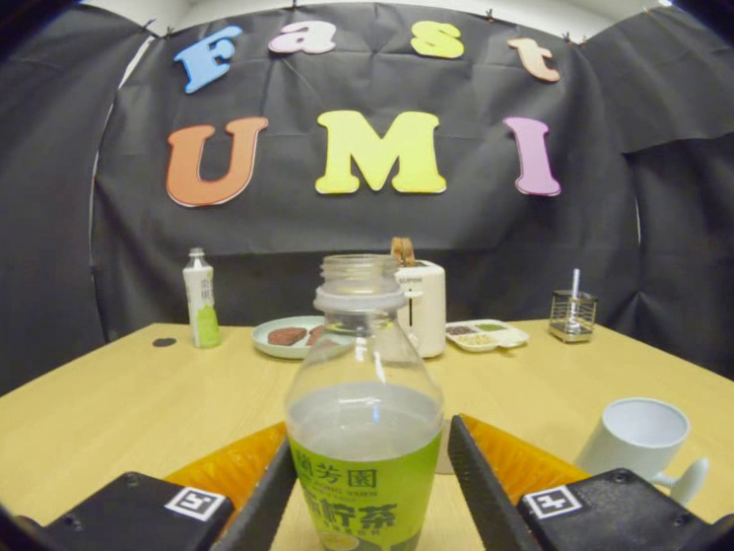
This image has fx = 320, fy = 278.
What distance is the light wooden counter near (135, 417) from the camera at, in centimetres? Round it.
26 centimetres.
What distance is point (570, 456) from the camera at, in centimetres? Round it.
19 centimetres.
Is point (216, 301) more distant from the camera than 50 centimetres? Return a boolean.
True
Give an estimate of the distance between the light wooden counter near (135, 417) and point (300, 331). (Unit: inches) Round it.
16 inches.
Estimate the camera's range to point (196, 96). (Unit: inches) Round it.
30 inches.
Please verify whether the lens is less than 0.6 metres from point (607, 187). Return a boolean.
False
